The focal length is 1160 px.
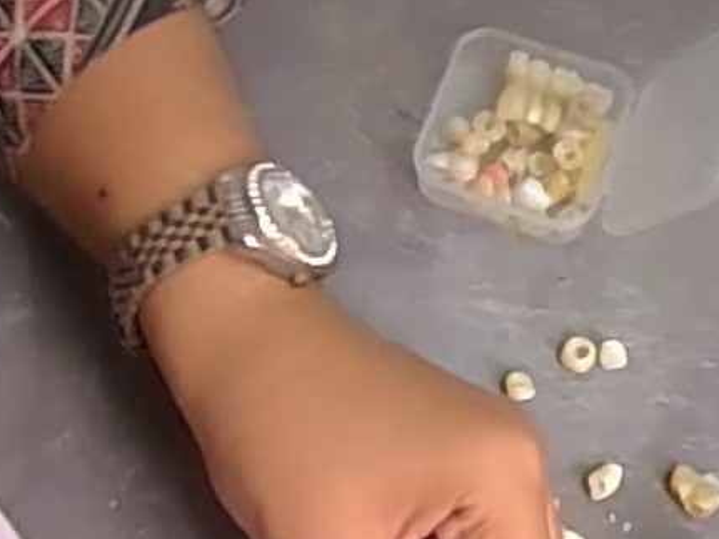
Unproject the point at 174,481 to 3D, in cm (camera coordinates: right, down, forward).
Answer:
(-5.0, 5.8, 32.3)

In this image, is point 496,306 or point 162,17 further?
point 496,306

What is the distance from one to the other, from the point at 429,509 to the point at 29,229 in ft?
0.515

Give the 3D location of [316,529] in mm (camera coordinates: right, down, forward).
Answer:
(-9, 56, 251)

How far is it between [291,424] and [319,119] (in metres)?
0.129

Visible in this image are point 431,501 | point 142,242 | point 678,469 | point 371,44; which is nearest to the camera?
point 431,501

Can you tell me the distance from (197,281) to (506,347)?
0.331ft

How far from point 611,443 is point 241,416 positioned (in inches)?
4.53

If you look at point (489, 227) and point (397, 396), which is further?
point (489, 227)

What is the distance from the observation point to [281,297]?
0.912ft

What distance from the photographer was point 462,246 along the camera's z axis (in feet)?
1.125

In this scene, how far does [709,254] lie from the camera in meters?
0.339

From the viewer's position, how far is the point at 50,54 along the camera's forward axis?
11.60 inches

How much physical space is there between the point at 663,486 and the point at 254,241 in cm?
13.4

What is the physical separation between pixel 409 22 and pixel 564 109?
60mm

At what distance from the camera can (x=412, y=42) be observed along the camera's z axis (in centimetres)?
36.7

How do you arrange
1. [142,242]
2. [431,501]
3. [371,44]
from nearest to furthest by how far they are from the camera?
[431,501] < [142,242] < [371,44]

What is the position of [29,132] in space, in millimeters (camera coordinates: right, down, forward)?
(-84, -35, 302)

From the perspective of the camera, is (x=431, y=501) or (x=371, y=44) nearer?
(x=431, y=501)

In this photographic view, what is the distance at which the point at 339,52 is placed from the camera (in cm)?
36.5

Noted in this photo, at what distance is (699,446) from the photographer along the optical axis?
32.0cm

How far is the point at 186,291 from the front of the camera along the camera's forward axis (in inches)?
10.79

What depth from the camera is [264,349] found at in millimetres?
267
